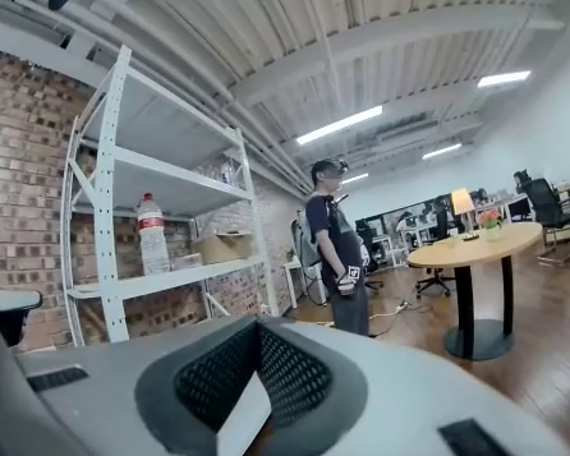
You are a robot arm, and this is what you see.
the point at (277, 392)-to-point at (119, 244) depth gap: 81.5 centimetres
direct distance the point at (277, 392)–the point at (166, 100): 107.7 centimetres
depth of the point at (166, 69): 106.7 centimetres
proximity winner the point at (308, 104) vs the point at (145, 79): the point at (145, 79)
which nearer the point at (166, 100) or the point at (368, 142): the point at (166, 100)
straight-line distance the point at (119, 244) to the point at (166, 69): 139.1 centimetres
